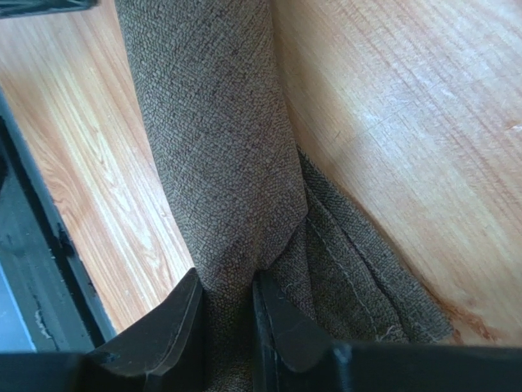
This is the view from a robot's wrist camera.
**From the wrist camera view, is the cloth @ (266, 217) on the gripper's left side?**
Nope.

